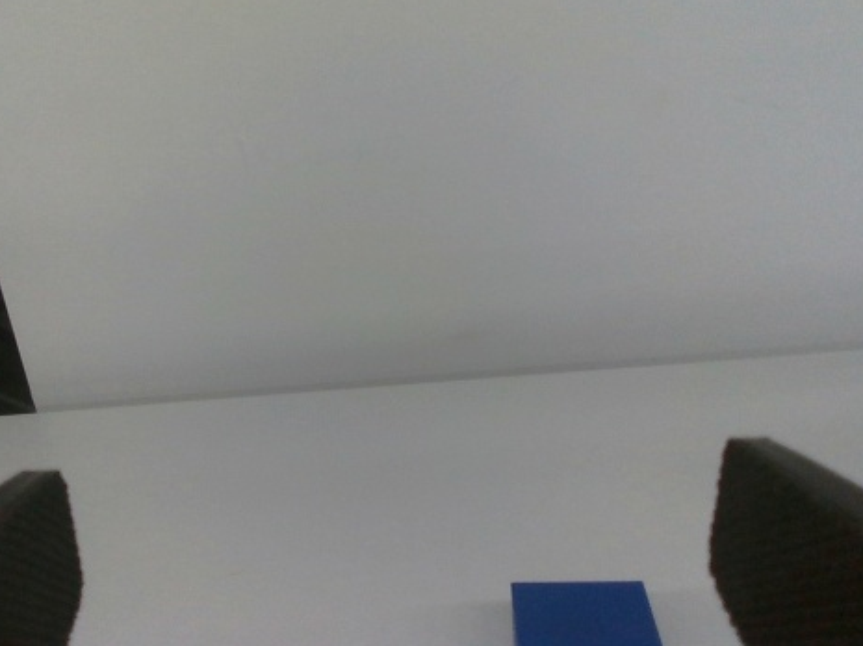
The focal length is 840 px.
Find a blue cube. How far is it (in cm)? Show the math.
Pixel: (583, 615)
Edges: (513, 613), (652, 613)
Apparent size = 652 − 513 = 139 px
Actual size ≈ 5.2 cm
Depth = focal length × actual size / apparent size = 840 × 5.2 / 139 = 31.4 cm
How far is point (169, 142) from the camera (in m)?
0.587
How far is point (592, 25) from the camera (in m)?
0.559
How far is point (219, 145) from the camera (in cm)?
58.9
